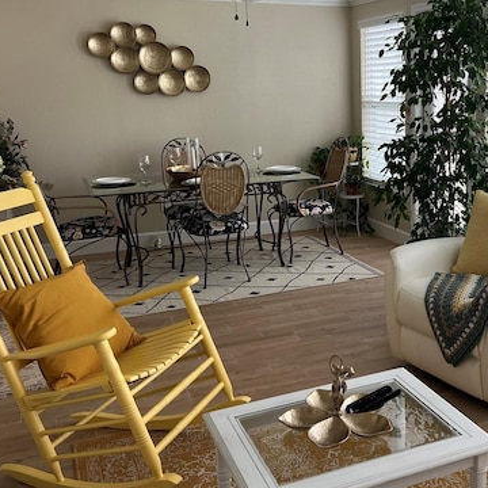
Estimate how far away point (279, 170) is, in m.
5.49
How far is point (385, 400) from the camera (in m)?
1.88
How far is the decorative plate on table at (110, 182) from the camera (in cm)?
493.4
